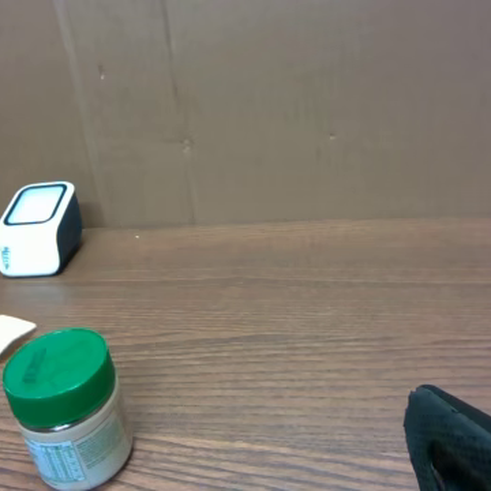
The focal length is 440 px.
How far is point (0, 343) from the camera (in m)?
0.440
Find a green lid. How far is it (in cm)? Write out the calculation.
Pixel: (57, 375)
Endpoints: (6, 396), (111, 360)
Apparent size = √((111 - 6)² + (396 - 360)²) = 111 px
Actual size ≈ 6.2 cm
Depth = focal length · actual size / apparent size = 440 · 6.2 / 111 = 24.6 cm
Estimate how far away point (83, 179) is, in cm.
67.6
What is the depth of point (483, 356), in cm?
34.6
